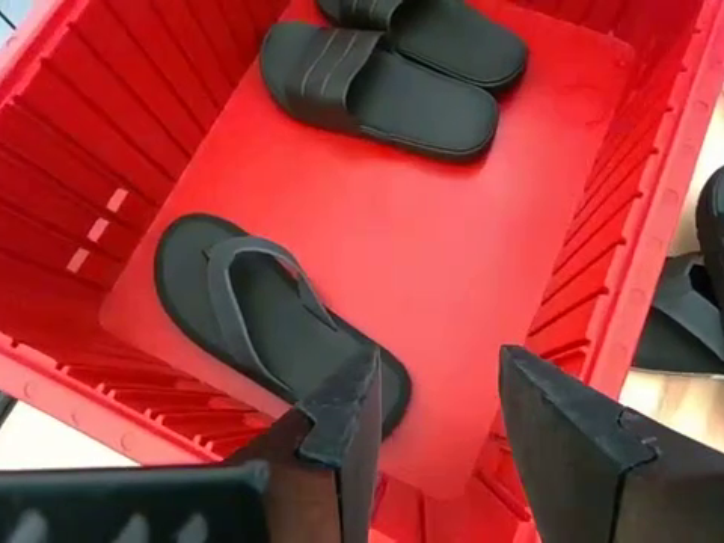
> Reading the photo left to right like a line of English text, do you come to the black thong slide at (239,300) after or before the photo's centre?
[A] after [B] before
[B]
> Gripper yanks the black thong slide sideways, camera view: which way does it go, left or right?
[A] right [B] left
[A]
